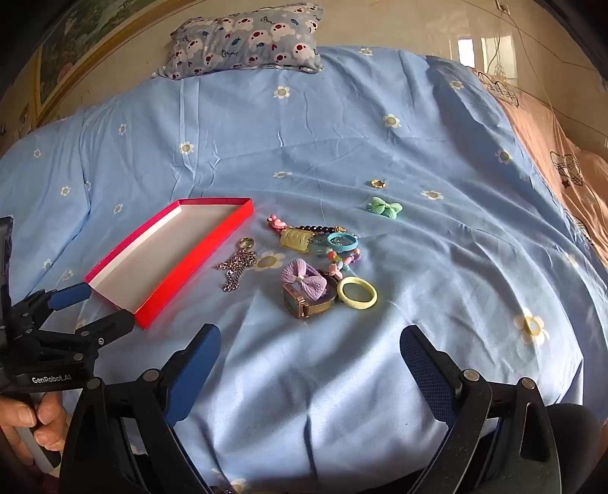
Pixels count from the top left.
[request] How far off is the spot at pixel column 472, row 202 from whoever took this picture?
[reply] Roughly 36.0 centimetres from the viewpoint.
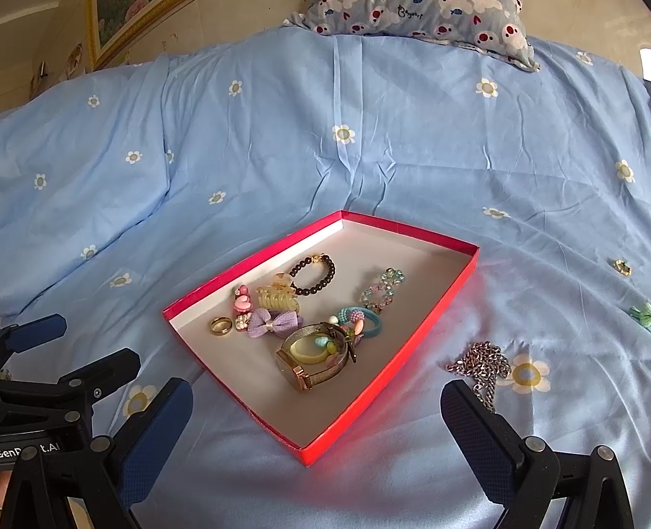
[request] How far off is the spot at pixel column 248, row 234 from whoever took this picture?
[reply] Roughly 48.0 centimetres from the viewpoint.
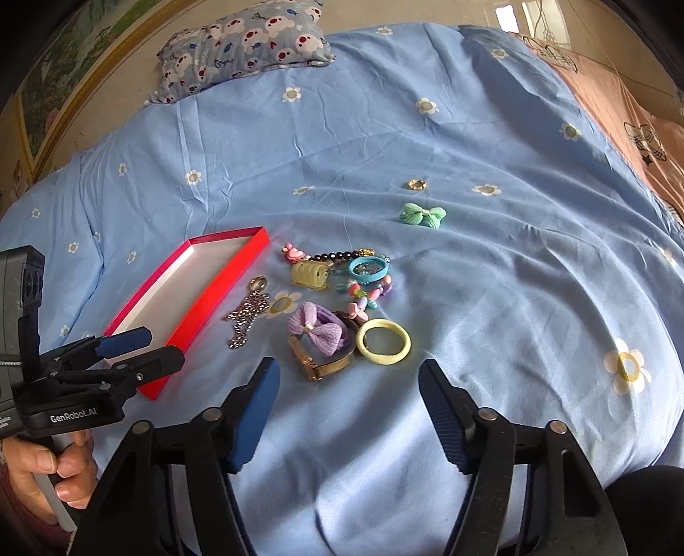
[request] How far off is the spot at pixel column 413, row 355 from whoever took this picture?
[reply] Roughly 17.0 centimetres from the viewpoint.
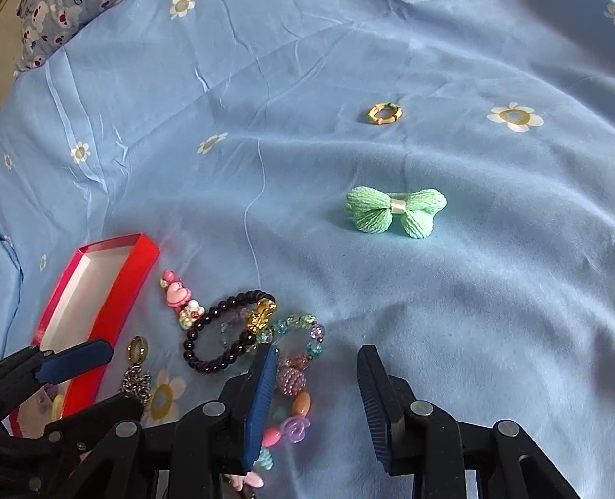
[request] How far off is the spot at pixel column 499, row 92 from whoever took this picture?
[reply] Roughly 20.3 centimetres from the viewpoint.
